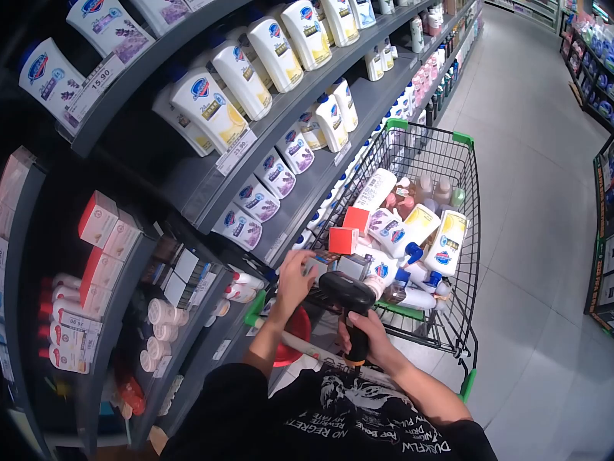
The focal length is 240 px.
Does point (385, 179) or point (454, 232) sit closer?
point (454, 232)

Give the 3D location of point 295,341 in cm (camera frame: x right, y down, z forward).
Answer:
(-2.6, 22.8, 44.7)

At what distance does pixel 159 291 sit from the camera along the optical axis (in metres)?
0.52

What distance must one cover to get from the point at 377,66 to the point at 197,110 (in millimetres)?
844

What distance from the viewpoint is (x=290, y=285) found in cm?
46.1

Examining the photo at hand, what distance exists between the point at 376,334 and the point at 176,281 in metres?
0.47

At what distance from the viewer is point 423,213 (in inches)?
25.76

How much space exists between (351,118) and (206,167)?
532mm

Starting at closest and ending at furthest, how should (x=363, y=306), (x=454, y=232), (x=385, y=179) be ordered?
(x=363, y=306)
(x=454, y=232)
(x=385, y=179)

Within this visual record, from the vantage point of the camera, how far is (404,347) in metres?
1.14

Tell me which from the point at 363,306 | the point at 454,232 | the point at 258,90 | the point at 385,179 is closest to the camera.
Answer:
the point at 363,306

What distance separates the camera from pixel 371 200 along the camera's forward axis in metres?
0.74

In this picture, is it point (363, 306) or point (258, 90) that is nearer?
point (363, 306)

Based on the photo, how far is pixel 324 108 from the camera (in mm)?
633

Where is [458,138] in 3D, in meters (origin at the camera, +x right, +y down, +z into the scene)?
(0.555, -0.345, 0.692)

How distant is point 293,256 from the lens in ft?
1.64

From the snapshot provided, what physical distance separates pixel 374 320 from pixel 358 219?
37.9 centimetres

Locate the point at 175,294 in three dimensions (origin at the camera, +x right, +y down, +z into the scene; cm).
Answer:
(-32.2, 15.4, 49.6)

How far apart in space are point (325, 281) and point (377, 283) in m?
0.29

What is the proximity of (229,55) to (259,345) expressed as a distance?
0.56 meters

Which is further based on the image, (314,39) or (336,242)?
(336,242)

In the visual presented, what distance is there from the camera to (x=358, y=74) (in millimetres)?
886

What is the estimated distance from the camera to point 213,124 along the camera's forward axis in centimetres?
41.1
